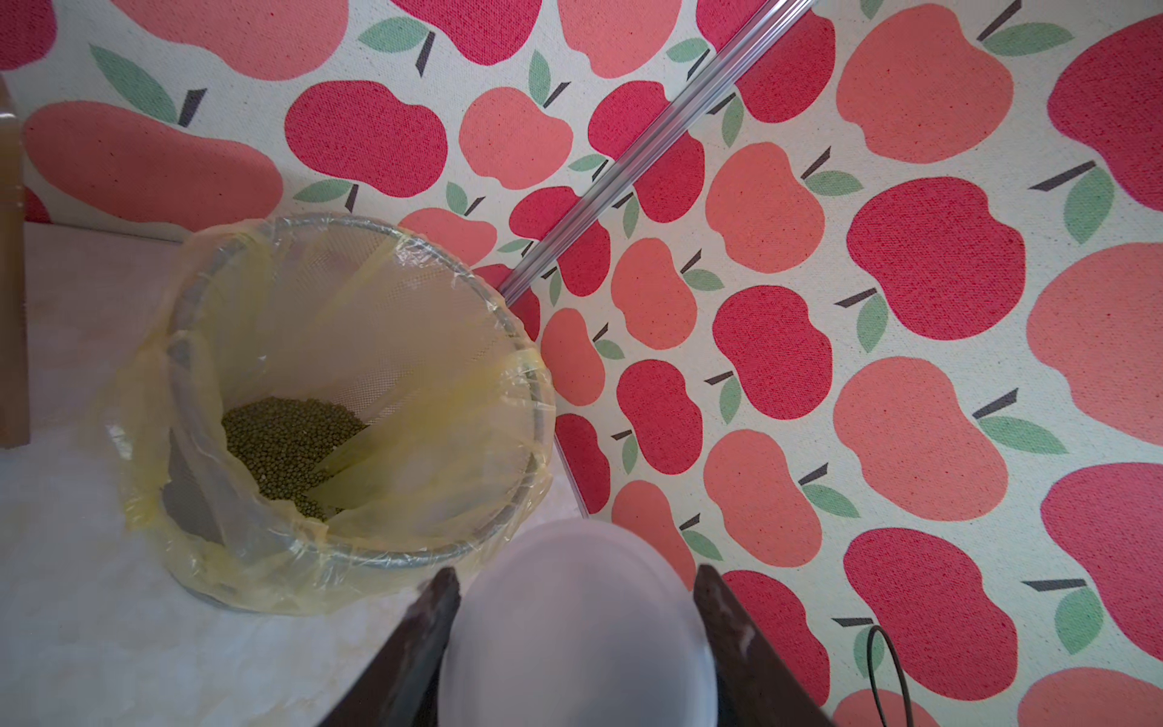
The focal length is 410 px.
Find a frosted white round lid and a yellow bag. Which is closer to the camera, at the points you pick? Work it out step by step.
Frosted white round lid: at (627, 660), depth ≈ 8.0 cm
Yellow bag: at (321, 306), depth ≈ 32.9 cm
Comparison: 8.0 < 32.9
Closer to the camera: frosted white round lid
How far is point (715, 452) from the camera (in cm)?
63.6
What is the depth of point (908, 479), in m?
0.50
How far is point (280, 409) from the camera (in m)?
0.41
